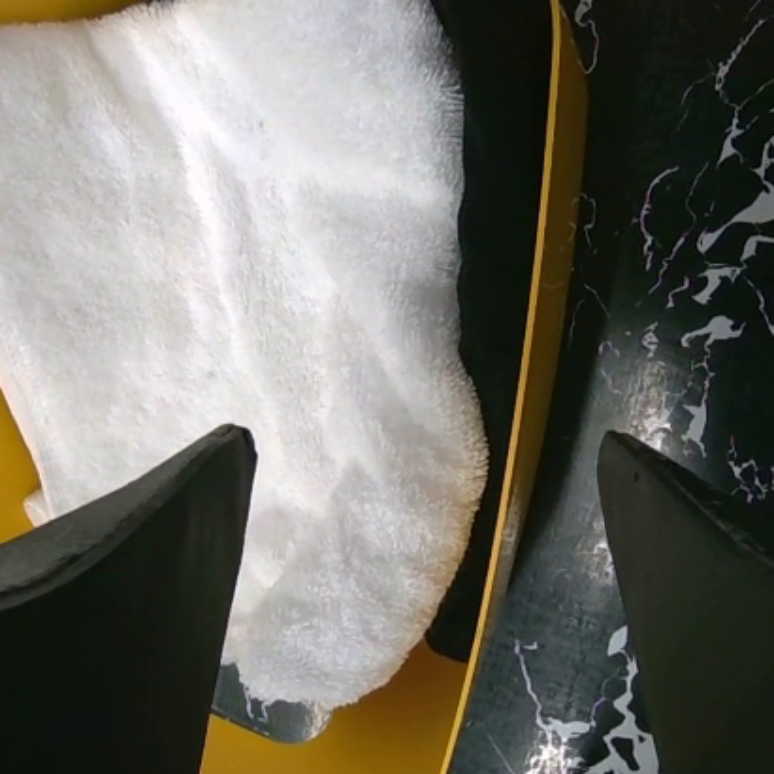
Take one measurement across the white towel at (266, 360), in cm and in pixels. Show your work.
Actual span ~ 24.1 cm
Edge pixels: (148, 7), (375, 687)
Apparent span = sqrt((375 - 148)**2 + (687 - 7)**2) = 717 px
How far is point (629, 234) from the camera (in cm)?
29.2
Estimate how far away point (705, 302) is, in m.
0.29
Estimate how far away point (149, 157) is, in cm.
26.4
